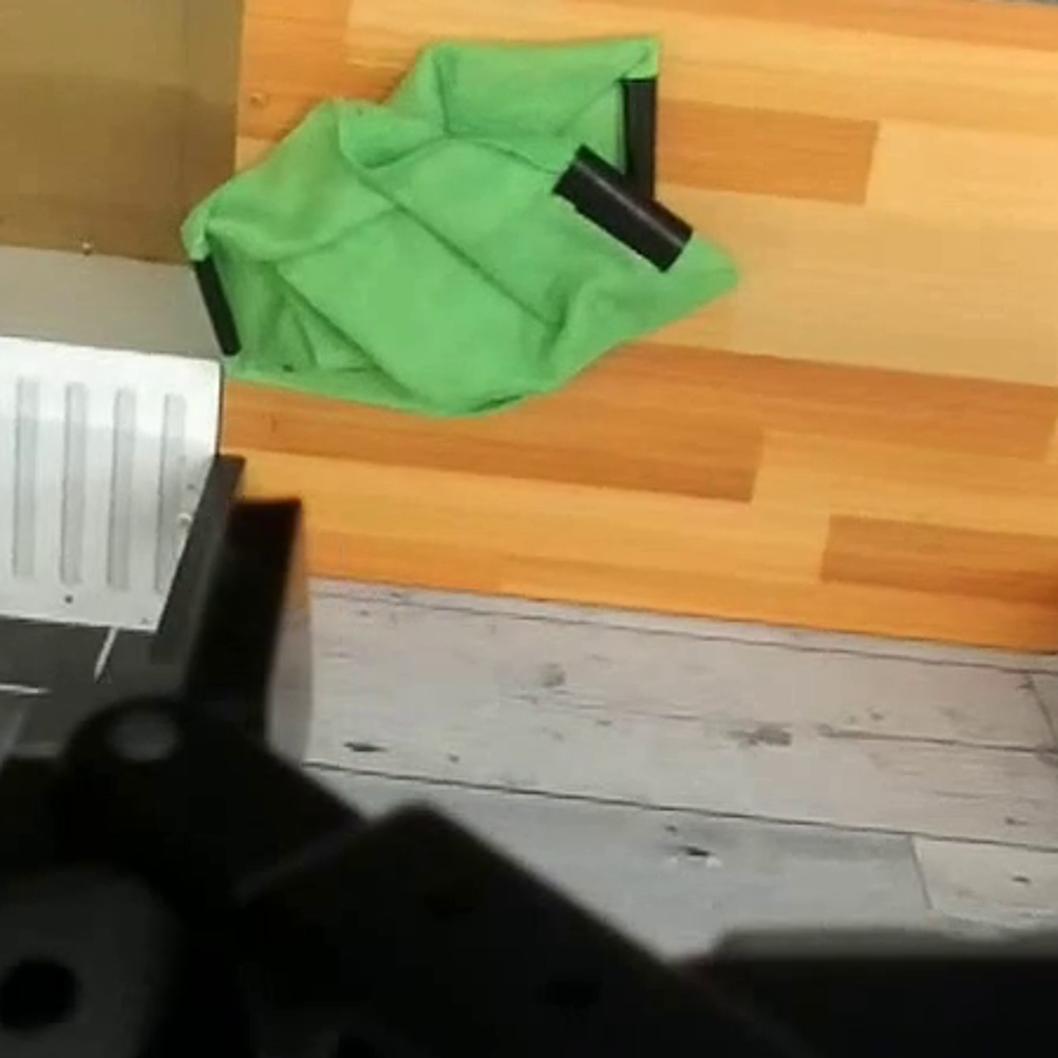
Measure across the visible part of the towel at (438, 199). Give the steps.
Physical span ~ 11.4 cm
Endpoints: (398, 83), (510, 406)
Span in pixels = sqrt((510 - 398)**2 + (406 - 83)**2) = 342 px
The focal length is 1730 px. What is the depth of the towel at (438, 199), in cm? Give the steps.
Depth = focal length * physical span / span in pixels = 1730 * 11.4 / 342 = 57.7 cm
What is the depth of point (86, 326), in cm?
66.8
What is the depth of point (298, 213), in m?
0.561
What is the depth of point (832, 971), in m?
0.093
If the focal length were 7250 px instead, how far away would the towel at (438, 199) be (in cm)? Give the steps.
Depth = focal length * physical span / span in pixels = 7250 * 11.4 / 342 = 241.7 cm
